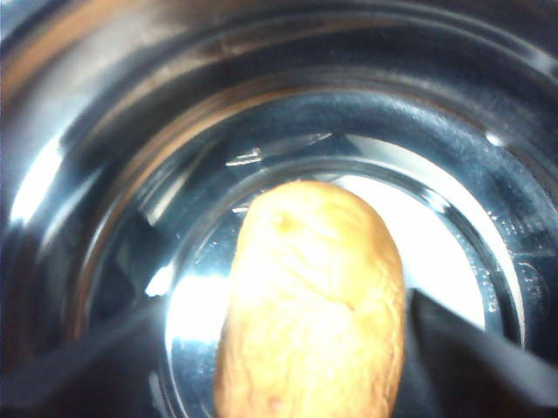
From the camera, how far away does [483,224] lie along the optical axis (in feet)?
0.497

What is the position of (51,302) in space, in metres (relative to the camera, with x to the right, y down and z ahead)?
(-0.073, 0.030, 0.123)

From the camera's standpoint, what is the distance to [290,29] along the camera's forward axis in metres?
0.111

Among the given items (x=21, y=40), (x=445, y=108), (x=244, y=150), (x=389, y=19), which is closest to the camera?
(x=21, y=40)

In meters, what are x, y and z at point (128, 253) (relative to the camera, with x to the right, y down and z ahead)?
(-0.059, 0.017, 0.147)

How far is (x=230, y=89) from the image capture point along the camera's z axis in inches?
5.15

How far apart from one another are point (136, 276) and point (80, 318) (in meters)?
0.025

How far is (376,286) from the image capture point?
0.096 meters

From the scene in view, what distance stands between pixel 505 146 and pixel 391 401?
0.086 m

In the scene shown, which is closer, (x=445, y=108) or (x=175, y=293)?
(x=445, y=108)

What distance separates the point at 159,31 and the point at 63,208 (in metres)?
0.060

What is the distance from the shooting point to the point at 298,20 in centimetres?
10.9

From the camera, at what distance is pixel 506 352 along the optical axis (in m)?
0.084

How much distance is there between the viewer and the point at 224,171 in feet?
0.524

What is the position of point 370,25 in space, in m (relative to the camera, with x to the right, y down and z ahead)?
(0.023, -0.051, 0.110)

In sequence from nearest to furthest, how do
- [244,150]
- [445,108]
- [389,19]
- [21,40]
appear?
[21,40] < [389,19] < [445,108] < [244,150]

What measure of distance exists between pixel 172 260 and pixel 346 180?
0.081m

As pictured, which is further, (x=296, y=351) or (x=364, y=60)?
(x=364, y=60)

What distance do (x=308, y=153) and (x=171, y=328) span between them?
93 mm

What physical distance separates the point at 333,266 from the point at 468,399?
0.137 ft

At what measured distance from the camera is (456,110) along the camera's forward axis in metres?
0.129

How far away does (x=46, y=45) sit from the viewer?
0.298 feet
